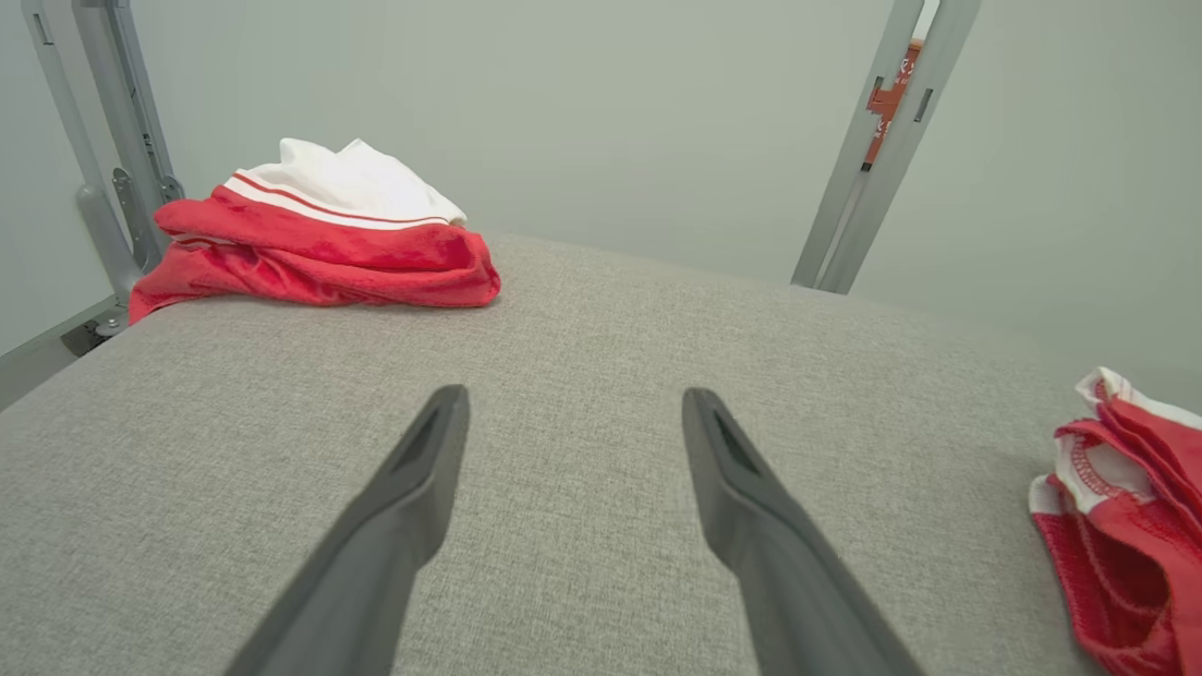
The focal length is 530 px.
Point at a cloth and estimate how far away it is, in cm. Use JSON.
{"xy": [324, 230], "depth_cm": 34.2}
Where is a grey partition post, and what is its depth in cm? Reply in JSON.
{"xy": [145, 183], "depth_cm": 81.0}
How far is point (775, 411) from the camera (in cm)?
27.9
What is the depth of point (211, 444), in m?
0.23
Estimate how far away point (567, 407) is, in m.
0.27
